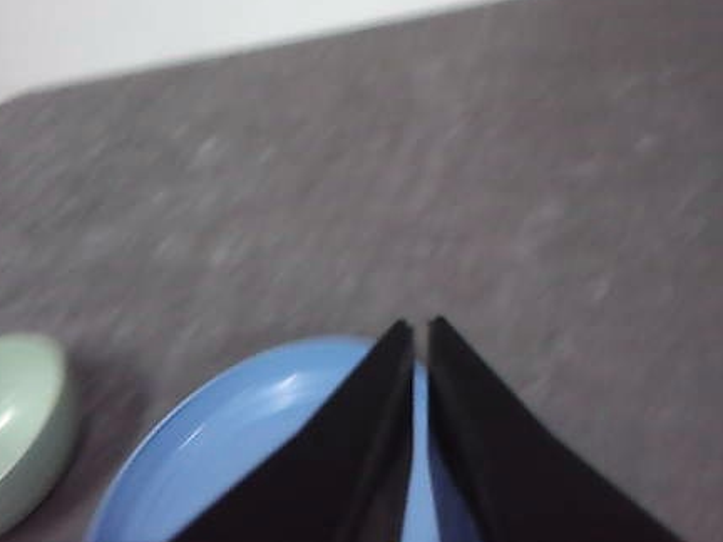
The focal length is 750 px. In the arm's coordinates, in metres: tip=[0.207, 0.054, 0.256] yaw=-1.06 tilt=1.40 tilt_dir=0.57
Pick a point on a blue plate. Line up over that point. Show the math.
Blue plate: at (228, 457)
Spot straight below the gripper: below the picture
Gap right in the picture ~ -0.189 m
Gap up in the picture ~ 0.180 m
Picture right, in the arm's axes = (cos(yaw), sin(yaw)) = (cos(-1.06), sin(-1.06)) = (0.489, -0.872)
Picture up, in the arm's axes = (-sin(yaw), cos(yaw)) = (0.872, 0.489)
Move = gap right * picture right + gap up * picture up = -0.189 * (0.489, -0.872) + 0.180 * (0.872, 0.489) = (0.065, 0.253) m
Goal = tip + move = (0.207, 0.054) + (0.065, 0.253) = (0.272, 0.307) m
Distance to move = sqrt(0.065**2 + 0.253**2) = 0.261 m
Lined up before moving (within 0.02 m)? 0.261 >= 0.02, so no
